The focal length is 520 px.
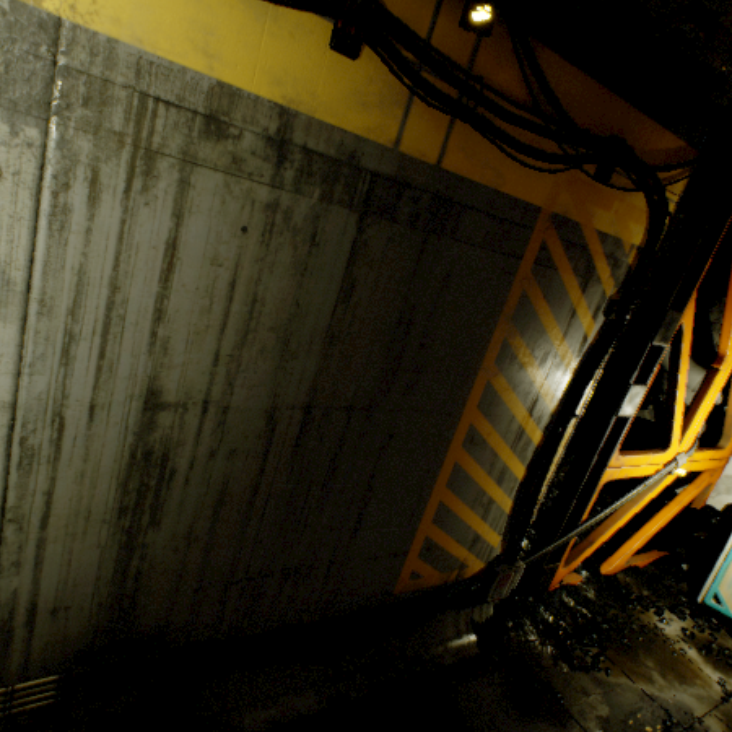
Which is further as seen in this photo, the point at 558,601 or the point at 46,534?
the point at 558,601

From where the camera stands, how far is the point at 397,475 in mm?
5228

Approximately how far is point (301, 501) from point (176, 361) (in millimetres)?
1859

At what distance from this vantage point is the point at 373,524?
5326 mm

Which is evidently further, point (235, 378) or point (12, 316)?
point (235, 378)

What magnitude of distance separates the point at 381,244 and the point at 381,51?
50.5 inches

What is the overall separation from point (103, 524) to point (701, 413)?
9.08 m

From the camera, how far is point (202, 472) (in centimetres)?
392

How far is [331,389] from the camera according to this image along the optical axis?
14.1 feet

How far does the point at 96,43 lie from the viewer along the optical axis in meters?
2.53

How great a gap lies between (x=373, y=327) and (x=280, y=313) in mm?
870

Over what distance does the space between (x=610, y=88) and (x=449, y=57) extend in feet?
6.13

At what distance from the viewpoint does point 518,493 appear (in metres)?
6.67

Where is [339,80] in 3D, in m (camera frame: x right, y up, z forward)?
(-0.18, 1.83, 3.31)

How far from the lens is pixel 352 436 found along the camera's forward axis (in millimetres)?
4658

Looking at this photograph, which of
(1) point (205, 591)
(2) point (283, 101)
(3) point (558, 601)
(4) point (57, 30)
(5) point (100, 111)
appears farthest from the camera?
(3) point (558, 601)

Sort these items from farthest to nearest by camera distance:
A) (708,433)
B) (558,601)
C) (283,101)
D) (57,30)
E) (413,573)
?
(708,433), (558,601), (413,573), (283,101), (57,30)

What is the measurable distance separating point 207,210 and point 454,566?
5.25 m

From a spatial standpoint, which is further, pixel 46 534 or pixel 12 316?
pixel 46 534

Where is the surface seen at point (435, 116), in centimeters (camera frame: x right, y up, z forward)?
(49, 182, 381)

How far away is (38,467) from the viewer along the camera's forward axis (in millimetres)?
3205

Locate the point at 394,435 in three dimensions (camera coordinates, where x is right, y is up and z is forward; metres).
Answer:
(0.25, -0.66, 4.96)

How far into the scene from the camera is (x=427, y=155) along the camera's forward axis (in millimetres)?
3910
